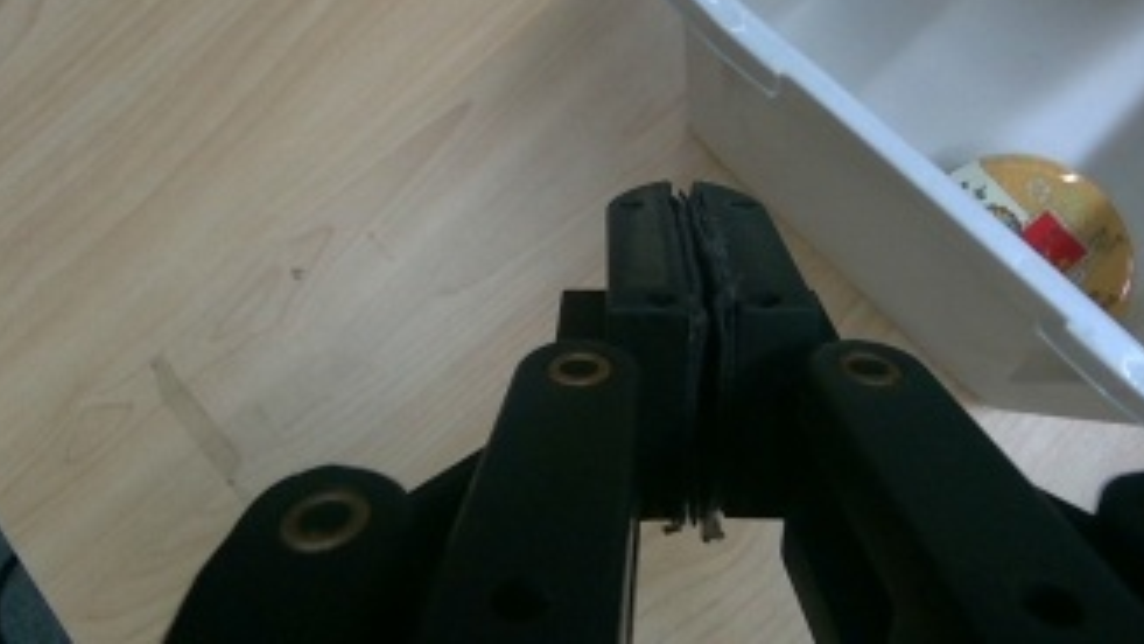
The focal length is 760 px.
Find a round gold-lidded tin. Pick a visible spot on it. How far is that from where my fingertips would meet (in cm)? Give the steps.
Where the fingertips would meet: pixel (673, 275), depth ≈ 11.4 cm
Round gold-lidded tin: pixel (1033, 194), depth ≈ 24.2 cm
Forward = object depth − fingertip depth = 24.2 − 11.4 = 12.8 cm
Right of the fingertips ≈ 12.6 cm
Down from the fingertips ≈ -1.7 cm
Total distance = √(forward² + right² + down²) = √(12.8² + 12.6² + (-1.7)²) = 18.0 cm
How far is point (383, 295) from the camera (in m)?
0.284
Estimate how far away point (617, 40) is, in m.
0.297
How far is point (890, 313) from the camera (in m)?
0.261
